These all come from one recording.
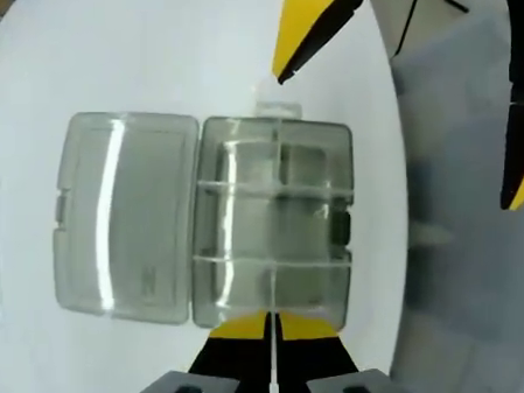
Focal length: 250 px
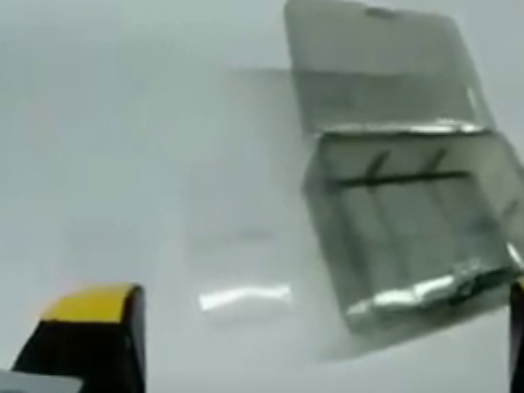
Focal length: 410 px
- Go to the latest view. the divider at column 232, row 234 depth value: 10 inches
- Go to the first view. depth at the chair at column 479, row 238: 7 inches
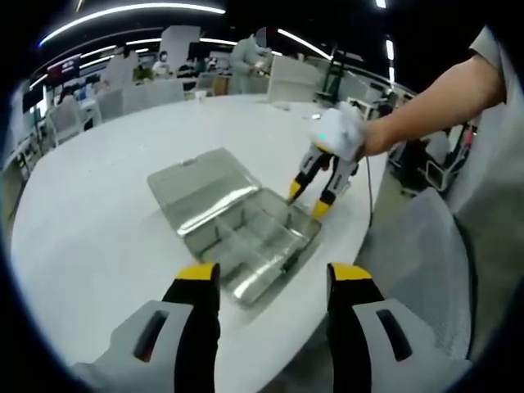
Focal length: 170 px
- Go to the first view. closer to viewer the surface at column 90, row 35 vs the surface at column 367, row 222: the surface at column 367, row 222
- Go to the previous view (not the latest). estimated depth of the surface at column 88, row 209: 10 inches
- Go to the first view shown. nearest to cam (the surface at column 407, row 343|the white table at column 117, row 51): the surface at column 407, row 343
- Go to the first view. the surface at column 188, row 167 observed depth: 7 inches
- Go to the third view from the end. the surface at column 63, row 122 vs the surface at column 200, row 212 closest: the surface at column 200, row 212
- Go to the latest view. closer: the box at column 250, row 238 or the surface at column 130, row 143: the box at column 250, row 238
